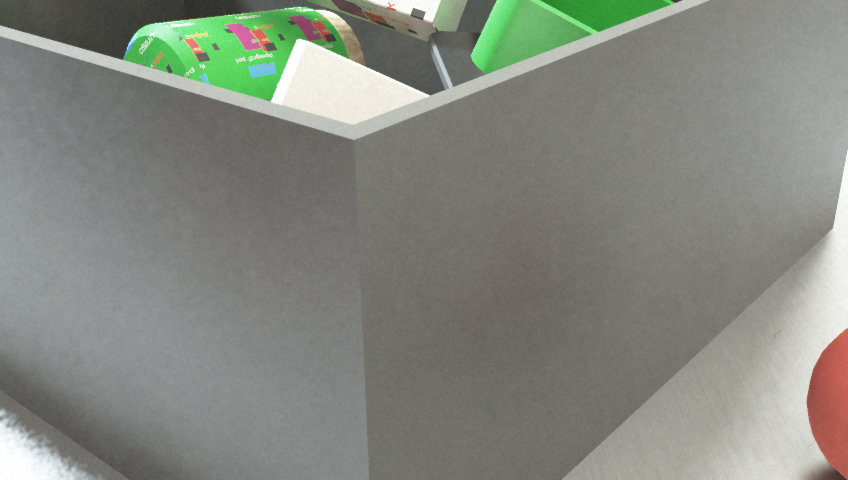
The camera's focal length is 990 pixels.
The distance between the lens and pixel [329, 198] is 251 mm.
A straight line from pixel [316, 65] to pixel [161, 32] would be 259 mm long.
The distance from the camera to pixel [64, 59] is 311 mm.
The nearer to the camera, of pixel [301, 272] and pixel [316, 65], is pixel [301, 272].
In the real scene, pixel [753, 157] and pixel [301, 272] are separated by 262 mm, point to point.
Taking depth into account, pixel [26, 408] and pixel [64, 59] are 187 mm apart.
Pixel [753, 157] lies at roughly 451 mm from the camera.
